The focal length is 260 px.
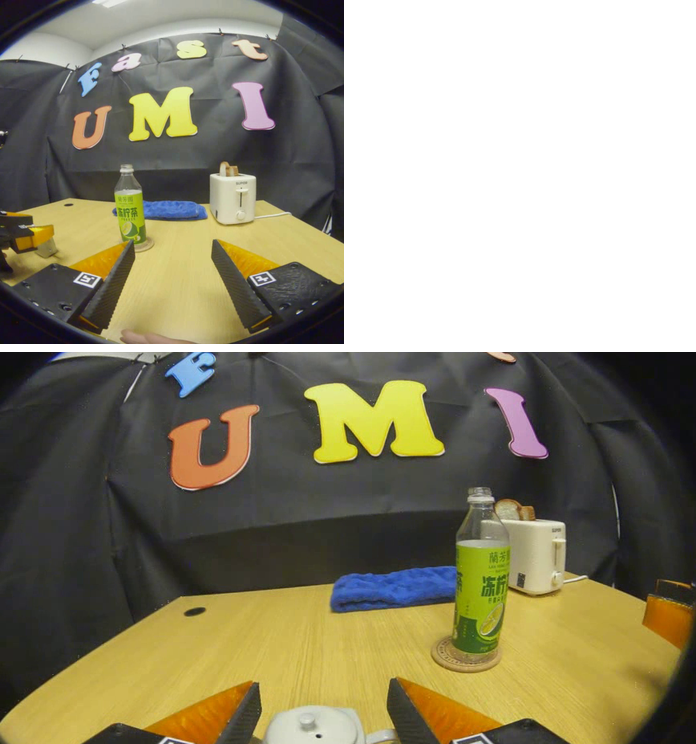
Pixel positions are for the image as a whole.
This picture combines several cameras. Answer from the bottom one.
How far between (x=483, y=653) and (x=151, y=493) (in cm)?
88.5

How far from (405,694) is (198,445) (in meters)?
0.821

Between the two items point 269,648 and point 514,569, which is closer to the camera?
point 269,648

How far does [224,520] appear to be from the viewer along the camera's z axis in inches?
23.73

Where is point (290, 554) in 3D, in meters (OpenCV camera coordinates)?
(-0.138, 0.017, 0.610)

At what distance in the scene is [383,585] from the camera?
49.3 centimetres

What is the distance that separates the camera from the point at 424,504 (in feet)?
1.961

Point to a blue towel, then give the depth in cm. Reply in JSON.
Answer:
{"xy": [393, 587], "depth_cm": 46.8}

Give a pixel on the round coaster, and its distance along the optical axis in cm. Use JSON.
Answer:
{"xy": [466, 659], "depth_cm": 23.8}

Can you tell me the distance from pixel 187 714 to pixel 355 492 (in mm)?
584

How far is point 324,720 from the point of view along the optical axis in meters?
0.103

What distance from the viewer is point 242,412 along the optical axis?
0.625 meters

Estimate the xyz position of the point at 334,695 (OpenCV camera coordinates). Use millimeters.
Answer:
(-10, 157, 205)

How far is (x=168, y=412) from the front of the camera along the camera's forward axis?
0.621m

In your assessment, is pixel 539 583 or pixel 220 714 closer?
pixel 220 714

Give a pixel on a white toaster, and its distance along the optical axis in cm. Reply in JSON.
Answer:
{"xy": [535, 554], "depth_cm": 38.7}

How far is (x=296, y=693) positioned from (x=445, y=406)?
2.646 feet

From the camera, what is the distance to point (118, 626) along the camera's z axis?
0.517m

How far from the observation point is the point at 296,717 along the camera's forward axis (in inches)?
4.10

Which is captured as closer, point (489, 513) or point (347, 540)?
point (489, 513)

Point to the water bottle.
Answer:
(481, 582)

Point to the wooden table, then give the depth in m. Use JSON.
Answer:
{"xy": [256, 642], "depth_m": 0.330}
